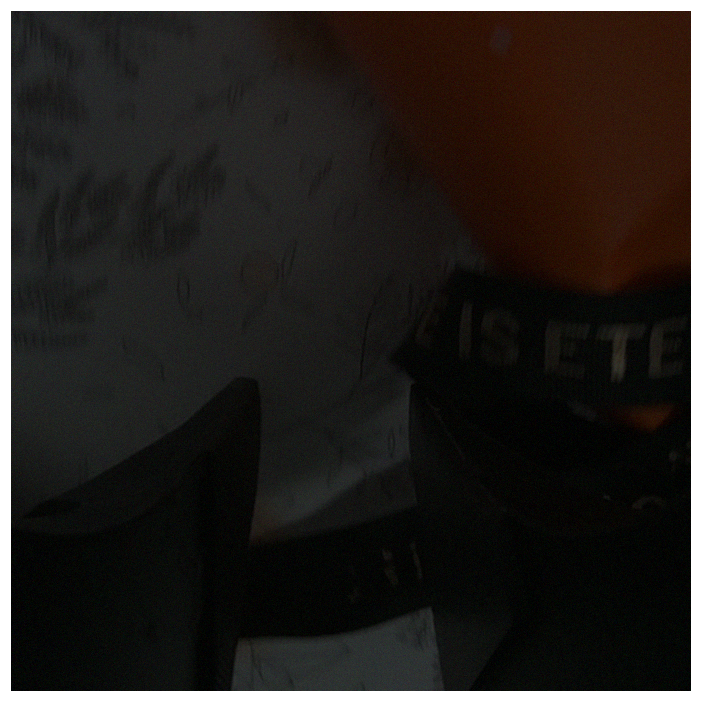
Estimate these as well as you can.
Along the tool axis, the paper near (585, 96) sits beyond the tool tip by 0.6 centimeters.
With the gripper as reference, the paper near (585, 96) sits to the right.
